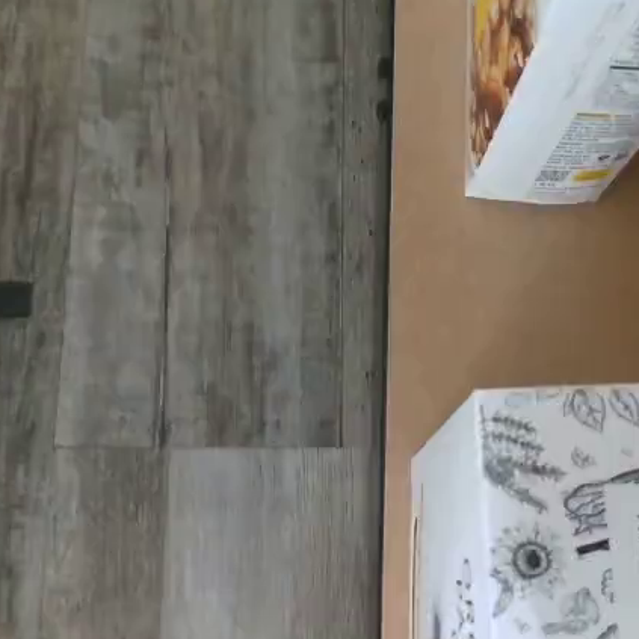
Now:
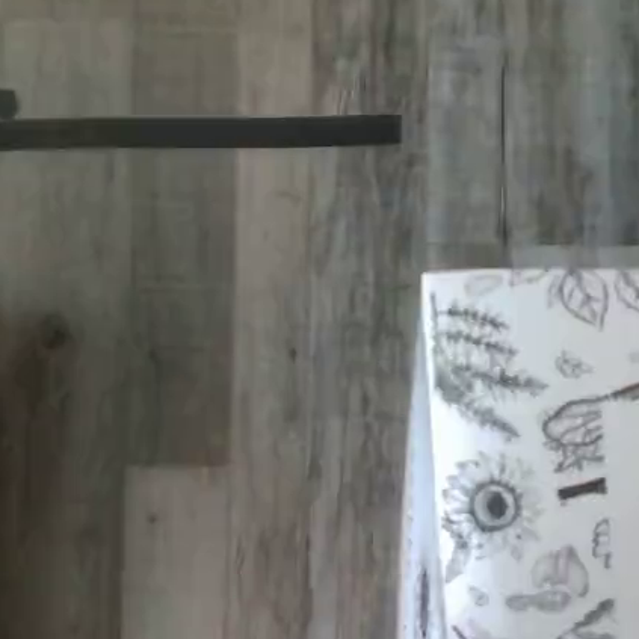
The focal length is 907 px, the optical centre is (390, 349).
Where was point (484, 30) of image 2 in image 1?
[146, 182]
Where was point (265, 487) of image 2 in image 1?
out of view
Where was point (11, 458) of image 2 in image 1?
out of view
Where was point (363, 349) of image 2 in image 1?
out of view
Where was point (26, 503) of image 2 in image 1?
out of view
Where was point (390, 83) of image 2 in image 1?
[22, 243]
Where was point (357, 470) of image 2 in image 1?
out of view
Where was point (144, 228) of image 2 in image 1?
out of view
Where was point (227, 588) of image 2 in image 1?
out of view
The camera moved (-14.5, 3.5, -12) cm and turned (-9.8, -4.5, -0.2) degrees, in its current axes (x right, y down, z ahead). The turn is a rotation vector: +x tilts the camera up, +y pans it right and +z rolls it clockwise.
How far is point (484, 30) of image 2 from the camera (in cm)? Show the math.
Same point in image 1: (146, 182)
Lens distortion: small
Corrected for the turn = (146, 182) rotated by (9.8, 4.5, 0.2) degrees = (212, 19)
Disparity in x = 212 - 484 = -272 px
Pixels from centre = 212 - 390 = -178 px
Depth = (focal length * move right - pixels from centre * move ahead) / disparity = (907 * (-14.5) - (-178) * (-12)) / (-272) = (-13151.5 - 2136) / (-272) = -15287.5 / (-272) = 56.2 cm
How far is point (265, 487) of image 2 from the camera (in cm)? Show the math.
Same point in image 1: out of view, so can't triangulate
Depth: about 55.9 cm
